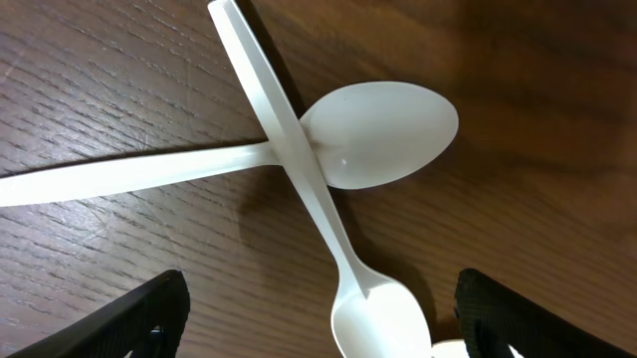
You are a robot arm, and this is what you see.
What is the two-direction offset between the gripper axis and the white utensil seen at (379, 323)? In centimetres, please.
2.7 right, 4.3 down

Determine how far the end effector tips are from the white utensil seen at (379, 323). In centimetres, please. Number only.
5.8

